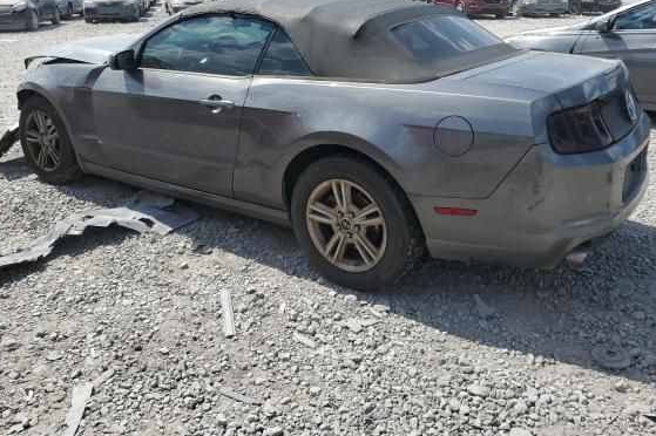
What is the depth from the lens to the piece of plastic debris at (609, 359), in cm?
300.8
